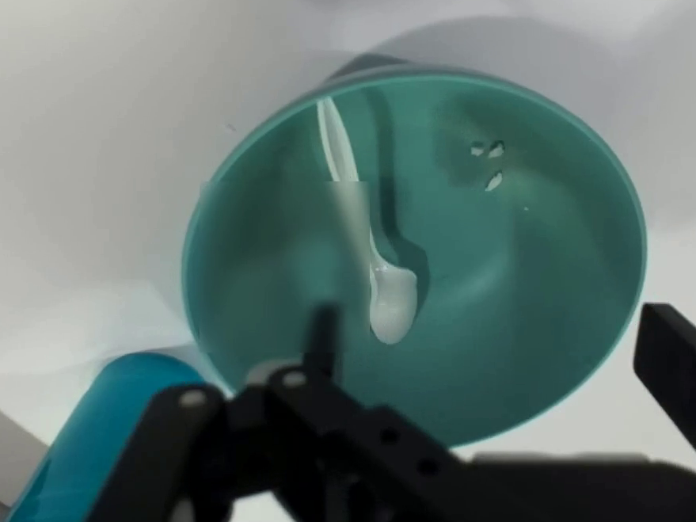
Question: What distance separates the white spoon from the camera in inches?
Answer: 11.2

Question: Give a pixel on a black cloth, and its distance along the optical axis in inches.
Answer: Not found.

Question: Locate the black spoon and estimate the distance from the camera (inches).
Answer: Not in this picture.

